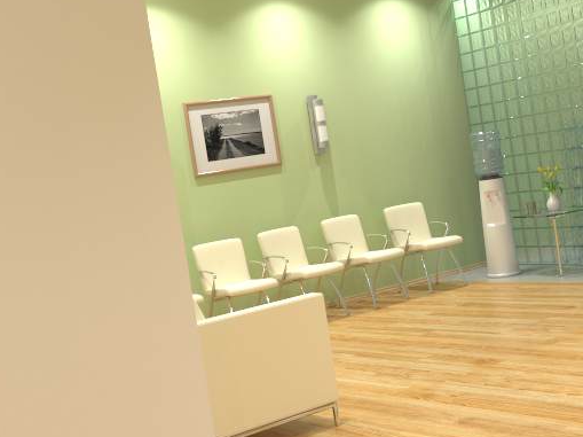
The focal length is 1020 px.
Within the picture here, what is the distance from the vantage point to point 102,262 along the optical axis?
4.36 m

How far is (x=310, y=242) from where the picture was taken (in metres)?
10.1

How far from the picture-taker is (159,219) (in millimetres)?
4532

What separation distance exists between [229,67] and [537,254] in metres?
3.92

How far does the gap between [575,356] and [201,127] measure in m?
4.38

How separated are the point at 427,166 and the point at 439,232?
73 centimetres

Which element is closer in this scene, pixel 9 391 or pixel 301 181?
pixel 9 391

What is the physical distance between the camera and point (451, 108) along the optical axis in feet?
37.2

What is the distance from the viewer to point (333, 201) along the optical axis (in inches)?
406

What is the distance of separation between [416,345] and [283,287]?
2.59 m

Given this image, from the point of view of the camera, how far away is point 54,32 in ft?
14.1

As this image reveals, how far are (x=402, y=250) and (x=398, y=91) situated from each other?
1.96 metres

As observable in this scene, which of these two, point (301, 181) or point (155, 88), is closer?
point (155, 88)

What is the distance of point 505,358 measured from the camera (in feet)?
21.8

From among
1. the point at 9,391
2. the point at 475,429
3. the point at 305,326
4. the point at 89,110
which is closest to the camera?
the point at 9,391

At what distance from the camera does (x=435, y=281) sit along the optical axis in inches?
428

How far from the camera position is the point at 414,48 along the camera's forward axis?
1105 centimetres

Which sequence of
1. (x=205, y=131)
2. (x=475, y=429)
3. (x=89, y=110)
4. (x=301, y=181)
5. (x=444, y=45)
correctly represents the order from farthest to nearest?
(x=444, y=45) > (x=301, y=181) > (x=205, y=131) > (x=475, y=429) > (x=89, y=110)

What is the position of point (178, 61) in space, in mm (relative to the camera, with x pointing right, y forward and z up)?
(-1039, 9333, 1439)

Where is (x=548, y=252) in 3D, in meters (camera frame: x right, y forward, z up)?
(2.73, 10.78, -0.37)

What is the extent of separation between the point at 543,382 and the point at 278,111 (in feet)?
15.9

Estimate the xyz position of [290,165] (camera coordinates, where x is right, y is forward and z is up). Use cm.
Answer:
(-1, 1002, 52)

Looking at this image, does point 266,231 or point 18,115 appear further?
point 266,231
